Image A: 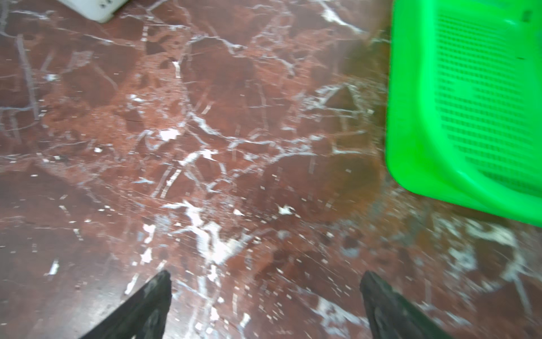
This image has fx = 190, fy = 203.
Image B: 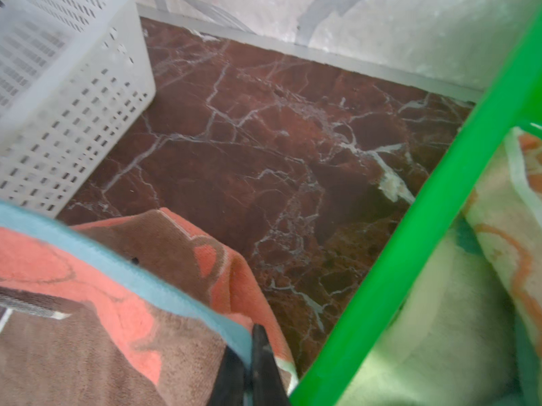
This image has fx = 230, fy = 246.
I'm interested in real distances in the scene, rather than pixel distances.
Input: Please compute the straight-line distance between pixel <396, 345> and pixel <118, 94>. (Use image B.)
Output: Roughly 26.6cm.
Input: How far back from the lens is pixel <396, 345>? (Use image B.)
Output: Roughly 13.8cm.
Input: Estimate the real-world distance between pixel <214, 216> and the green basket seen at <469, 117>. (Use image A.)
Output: Roughly 33.1cm.
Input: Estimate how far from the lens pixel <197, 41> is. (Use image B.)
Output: Roughly 26.5cm.
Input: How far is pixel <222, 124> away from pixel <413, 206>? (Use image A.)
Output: Roughly 23.4cm.
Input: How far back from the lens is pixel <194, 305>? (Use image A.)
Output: Roughly 17.5cm.
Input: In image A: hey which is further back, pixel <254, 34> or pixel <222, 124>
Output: Pixel <254, 34>.
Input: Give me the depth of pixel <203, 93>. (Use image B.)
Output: Roughly 24.5cm.
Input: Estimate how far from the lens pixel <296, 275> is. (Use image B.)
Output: Roughly 19.3cm.
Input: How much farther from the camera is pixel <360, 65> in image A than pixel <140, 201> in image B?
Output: 5.8cm.
